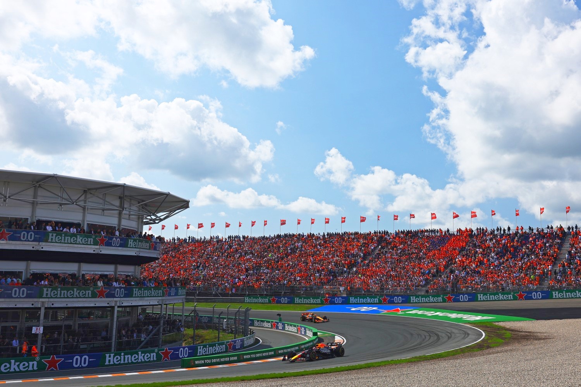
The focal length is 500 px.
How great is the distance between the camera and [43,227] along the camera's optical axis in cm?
3134

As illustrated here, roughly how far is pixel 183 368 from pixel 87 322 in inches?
422

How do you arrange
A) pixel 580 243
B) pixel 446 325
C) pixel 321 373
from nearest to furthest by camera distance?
pixel 321 373 → pixel 446 325 → pixel 580 243

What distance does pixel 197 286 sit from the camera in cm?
6569

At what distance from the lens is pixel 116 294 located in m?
31.7

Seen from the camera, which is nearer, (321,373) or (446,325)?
(321,373)

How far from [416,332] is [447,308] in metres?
14.2

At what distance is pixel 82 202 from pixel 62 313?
747cm

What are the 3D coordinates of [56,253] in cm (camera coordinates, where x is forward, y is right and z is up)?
(3178, -1493, -385)

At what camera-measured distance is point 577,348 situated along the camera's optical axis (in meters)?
25.6

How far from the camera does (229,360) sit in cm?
2761

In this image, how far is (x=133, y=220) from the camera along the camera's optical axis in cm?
3884

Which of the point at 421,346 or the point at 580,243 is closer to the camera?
the point at 421,346

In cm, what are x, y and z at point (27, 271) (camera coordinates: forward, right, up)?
(3169, -1676, -497)

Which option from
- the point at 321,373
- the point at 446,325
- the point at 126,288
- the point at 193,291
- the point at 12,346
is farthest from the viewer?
the point at 193,291

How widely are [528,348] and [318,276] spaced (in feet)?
122

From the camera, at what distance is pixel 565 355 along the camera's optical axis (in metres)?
23.8

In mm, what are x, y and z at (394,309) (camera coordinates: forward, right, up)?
(49594, 10403, -11522)

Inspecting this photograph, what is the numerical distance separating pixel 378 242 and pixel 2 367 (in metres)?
49.9

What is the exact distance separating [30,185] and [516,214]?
57866 mm

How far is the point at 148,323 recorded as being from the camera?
36.5 metres

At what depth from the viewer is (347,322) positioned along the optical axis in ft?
145

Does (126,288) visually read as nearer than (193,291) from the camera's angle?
Yes
